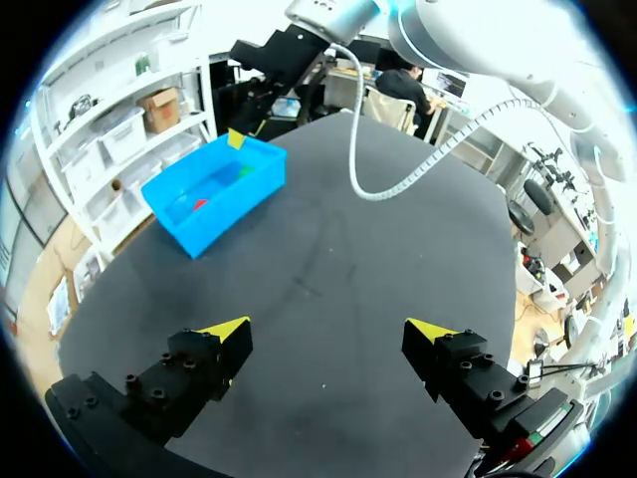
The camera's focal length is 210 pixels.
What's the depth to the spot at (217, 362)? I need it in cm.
6.7 cm
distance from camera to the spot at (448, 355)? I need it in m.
0.062 m
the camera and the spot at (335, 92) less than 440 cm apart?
yes
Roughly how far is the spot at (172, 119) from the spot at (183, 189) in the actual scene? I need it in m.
1.079 m
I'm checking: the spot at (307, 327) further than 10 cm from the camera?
yes
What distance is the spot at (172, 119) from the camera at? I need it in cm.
85.6 cm
